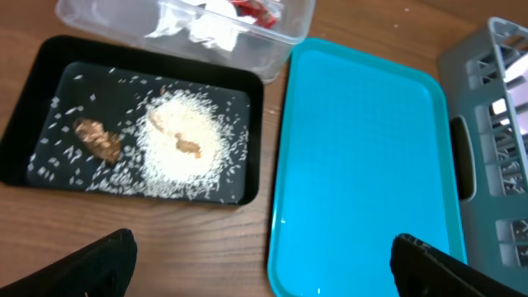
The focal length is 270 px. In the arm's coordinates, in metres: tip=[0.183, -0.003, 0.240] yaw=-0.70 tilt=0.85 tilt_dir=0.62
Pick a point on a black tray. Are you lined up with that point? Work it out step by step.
Black tray: pixel (70, 54)
Going straight down, the gripper lands at: (206, 247)
Gap right in the picture ≈ -0.190 m
Gap up in the picture ≈ 0.224 m
Picture right, in the arm's axes = (cos(yaw), sin(yaw)) = (cos(-0.70), sin(-0.70)) = (0.765, -0.644)
Picture up, in the arm's axes = (-sin(yaw), cos(yaw)) = (0.644, 0.765)
Move = gap right × picture right + gap up × picture up = -0.190 × (0.765, -0.644) + 0.224 × (0.644, 0.765) = (-0.001, 0.294) m
Goal = tip + move = (0.183, -0.003) + (-0.001, 0.294) = (0.182, 0.291) m
Length of the move = √((-0.001)² + 0.294²) = 0.294 m
Lined up (within 0.02 m)? 0.294 ≥ 0.02, so no
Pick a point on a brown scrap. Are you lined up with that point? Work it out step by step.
Brown scrap: pixel (101, 141)
Going straight down, the gripper lands at: (206, 247)
Gap right in the picture ≈ -0.128 m
Gap up in the picture ≈ 0.110 m
Picture right, in the arm's axes = (cos(yaw), sin(yaw)) = (cos(-0.70), sin(-0.70)) = (0.765, -0.644)
Picture up, in the arm's axes = (-sin(yaw), cos(yaw)) = (0.644, 0.765)
Move = gap right × picture right + gap up × picture up = -0.128 × (0.765, -0.644) + 0.110 × (0.644, 0.765) = (-0.027, 0.167) m
Goal = tip + move = (0.183, -0.003) + (-0.027, 0.167) = (0.156, 0.164) m
Length of the move = √((-0.027)² + 0.167²) = 0.169 m
Lined up (within 0.02 m)? 0.169 ≥ 0.02, so no
